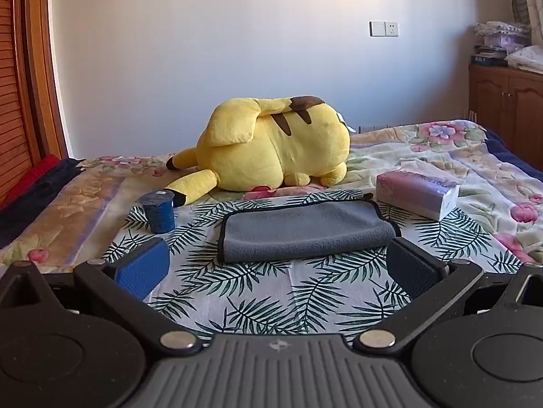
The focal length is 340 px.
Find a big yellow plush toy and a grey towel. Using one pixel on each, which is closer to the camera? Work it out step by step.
Big yellow plush toy: pixel (253, 144), depth ≈ 77.4 cm
Grey towel: pixel (326, 228), depth ≈ 55.6 cm
Compare the depths: 55.6 < 77.4
Closer to the camera: grey towel
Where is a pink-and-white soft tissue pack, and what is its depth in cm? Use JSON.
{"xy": [419, 189], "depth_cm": 58.5}
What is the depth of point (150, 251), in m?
0.120
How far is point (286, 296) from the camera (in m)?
0.416
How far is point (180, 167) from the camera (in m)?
0.928
